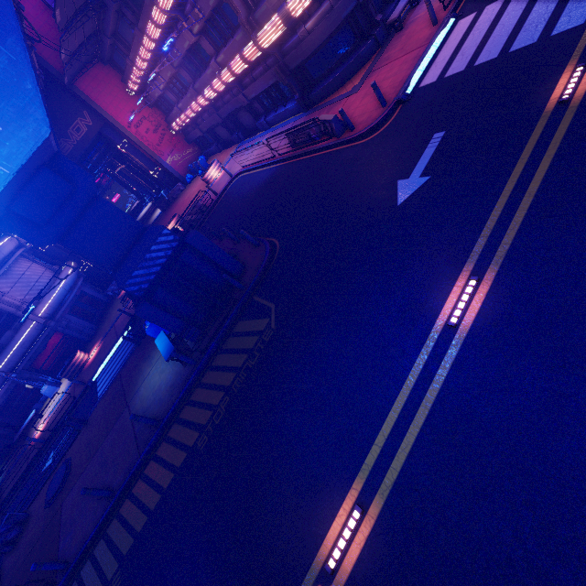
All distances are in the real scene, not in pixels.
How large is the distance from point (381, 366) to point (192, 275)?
8513 mm

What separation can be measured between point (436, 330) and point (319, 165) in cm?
1065

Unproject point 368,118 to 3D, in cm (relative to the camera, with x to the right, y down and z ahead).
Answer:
(329, -760, 1277)

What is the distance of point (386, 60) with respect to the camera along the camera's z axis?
14.6 meters

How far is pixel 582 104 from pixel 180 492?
47.7 ft

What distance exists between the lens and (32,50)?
2023 centimetres

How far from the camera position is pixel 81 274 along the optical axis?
27.6 metres

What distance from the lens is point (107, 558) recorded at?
9.57 m

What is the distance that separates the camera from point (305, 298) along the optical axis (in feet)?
31.7

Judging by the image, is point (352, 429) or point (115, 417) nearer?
point (352, 429)

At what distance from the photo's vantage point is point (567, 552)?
12.1 feet

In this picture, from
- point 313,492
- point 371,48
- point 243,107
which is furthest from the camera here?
point 243,107

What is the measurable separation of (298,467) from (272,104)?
2235 centimetres

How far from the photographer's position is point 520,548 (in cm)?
396

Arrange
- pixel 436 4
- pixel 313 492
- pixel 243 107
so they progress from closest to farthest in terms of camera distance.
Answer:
pixel 313 492, pixel 436 4, pixel 243 107

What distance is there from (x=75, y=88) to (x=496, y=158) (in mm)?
35209

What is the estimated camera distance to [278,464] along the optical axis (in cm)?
711

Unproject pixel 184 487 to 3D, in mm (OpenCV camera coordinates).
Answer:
(-3287, 5894, 8875)

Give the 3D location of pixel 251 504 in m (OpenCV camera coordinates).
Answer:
(-1.00, 5.08, 7.06)

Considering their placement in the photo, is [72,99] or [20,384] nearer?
[20,384]

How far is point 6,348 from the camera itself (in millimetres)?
22734

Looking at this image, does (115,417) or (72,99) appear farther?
(72,99)

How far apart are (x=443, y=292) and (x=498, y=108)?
6.02 m
